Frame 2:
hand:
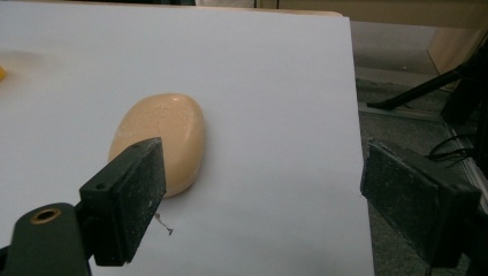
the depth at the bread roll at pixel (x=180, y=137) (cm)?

14.6

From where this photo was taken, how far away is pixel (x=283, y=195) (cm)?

14.3

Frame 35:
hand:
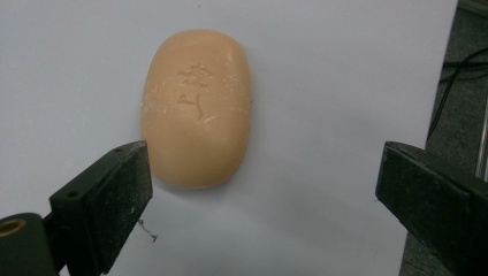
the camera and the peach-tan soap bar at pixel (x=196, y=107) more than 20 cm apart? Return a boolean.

false

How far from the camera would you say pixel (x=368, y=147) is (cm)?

14.3

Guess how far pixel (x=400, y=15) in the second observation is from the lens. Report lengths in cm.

16.6

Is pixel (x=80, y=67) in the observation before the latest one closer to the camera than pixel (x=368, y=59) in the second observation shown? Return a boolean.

false

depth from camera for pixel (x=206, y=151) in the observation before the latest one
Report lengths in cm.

17.1

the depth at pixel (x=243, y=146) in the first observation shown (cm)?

17.3

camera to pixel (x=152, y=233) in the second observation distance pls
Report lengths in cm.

12.9

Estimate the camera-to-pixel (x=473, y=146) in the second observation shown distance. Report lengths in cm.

70.4

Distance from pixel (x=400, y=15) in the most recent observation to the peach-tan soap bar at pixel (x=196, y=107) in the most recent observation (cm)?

15.2

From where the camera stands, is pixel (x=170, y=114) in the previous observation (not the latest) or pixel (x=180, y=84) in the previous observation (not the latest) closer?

pixel (x=170, y=114) in the previous observation (not the latest)

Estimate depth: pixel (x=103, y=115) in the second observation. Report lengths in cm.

14.6

